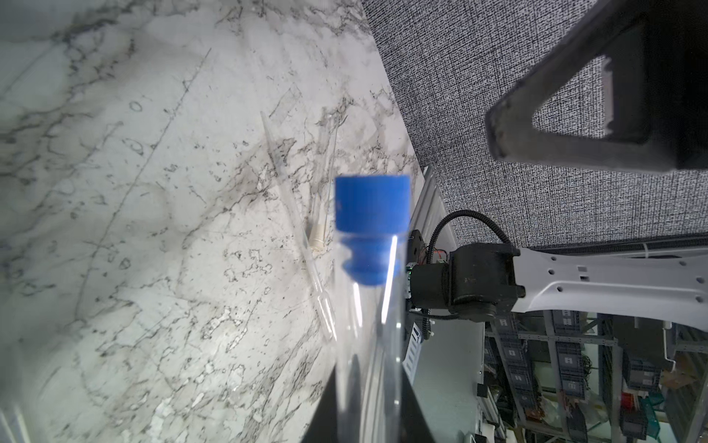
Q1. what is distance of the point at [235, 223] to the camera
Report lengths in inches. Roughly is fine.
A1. The camera is 7 inches from the point at [235, 223].

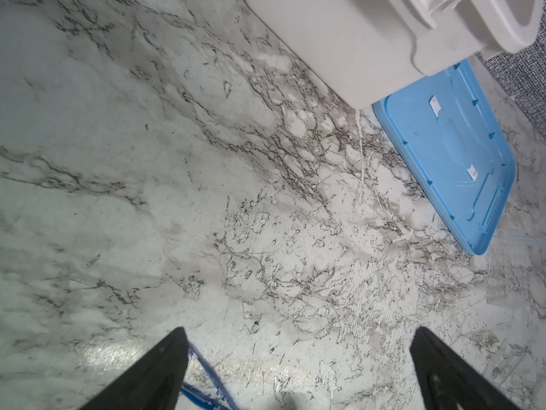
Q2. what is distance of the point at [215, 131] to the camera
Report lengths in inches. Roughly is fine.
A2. The camera is 9 inches from the point at [215, 131].

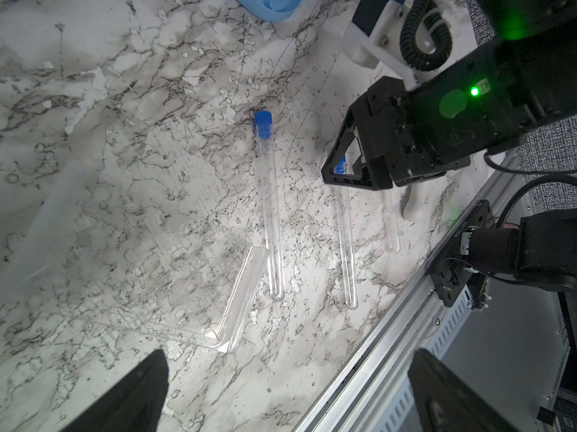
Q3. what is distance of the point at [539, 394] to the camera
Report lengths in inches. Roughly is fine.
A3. The camera is 22 inches from the point at [539, 394].

